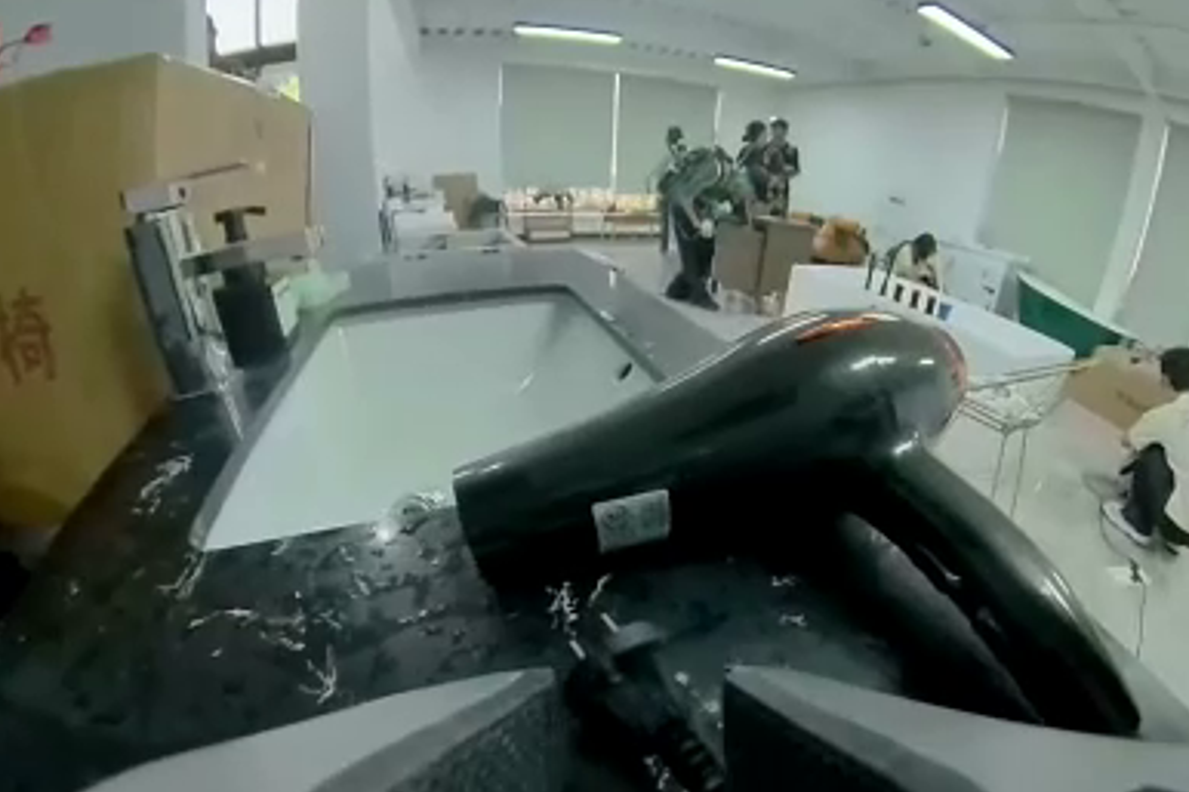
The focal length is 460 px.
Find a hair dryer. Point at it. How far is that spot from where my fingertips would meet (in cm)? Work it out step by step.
Where the fingertips would meet: at (678, 654), depth ≈ 11.0 cm
Hair dryer: at (817, 396), depth ≈ 16.4 cm
Ahead = object depth - fingertip depth = 16.4 - 11.0 = 5.4 cm
Right of the fingertips ≈ 5.5 cm
Down from the fingertips ≈ -7.0 cm
Distance = √(ahead² + right² + down²) = √(5.4² + 5.5² + (-7.0)²) = 10.4 cm
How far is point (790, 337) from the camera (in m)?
0.174
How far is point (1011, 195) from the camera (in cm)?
334.9
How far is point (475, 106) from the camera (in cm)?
439.1
